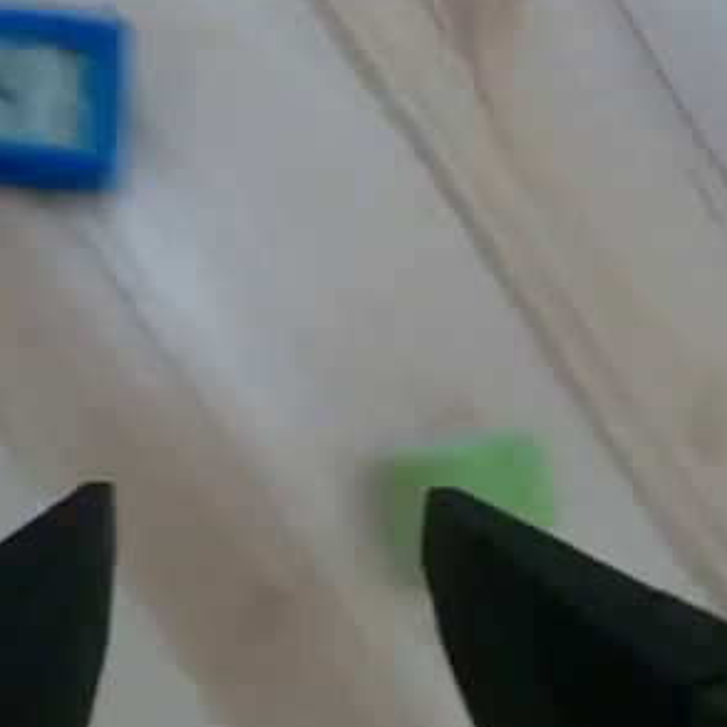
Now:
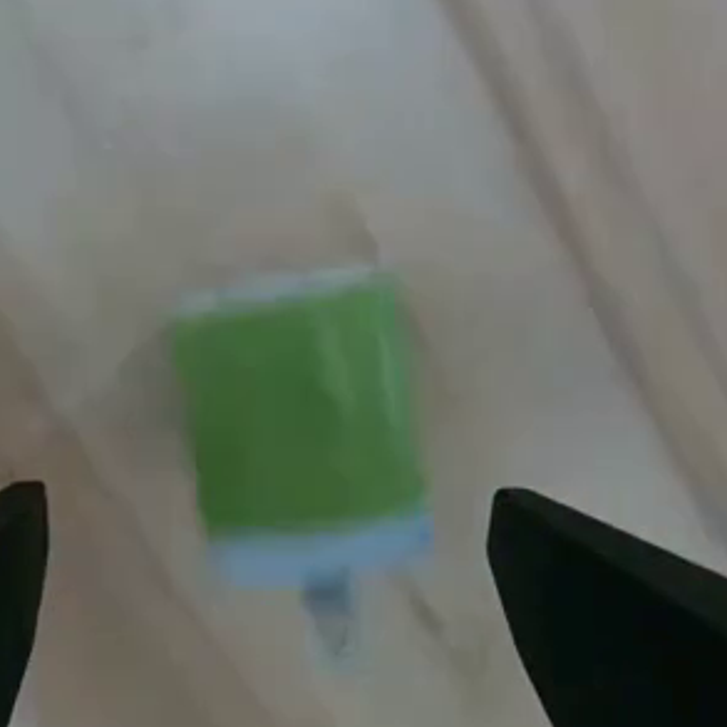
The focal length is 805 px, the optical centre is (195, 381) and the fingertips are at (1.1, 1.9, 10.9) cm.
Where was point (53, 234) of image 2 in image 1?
[294, 425]
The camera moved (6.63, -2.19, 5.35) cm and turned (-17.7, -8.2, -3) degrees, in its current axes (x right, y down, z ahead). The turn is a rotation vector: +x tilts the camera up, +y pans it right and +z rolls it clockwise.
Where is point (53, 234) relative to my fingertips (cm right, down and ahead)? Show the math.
Same point in image 1: (294, 425)
Lens distortion: small
Corrected for the turn = (294, 425) rotated by (17.7, 8.2, 3) degrees = (424, 178)
Disparity in x = 424 - 53 = 371 px
Pixels from centre = 424 - 195 = 229 px
Depth = (focal length * move right - pixels from centre * move ahead) / disparity = (805 * 6.63 - 229 * 5.35) / 371 = (5337.15 - 1225.15) / 371 = 4112 / 371 = 11.1 cm
Right of the camera = (x - centre x) * depth / focal length = (53 - 195) * 11.1 / 805 = -2.0 cm
Down from the camera = (y - centre y) * depth / focal length = (234 - 381) * 11.1 / 805 = -2.0 cm
Offset = (right, down, depth) - fingertips = (-2.0, -2.0, 11.1) - (1.1, 1.9, 10.9) = (-3.1, -3.9, 0.2) cm
Would the fingertips close on that exact spot? no
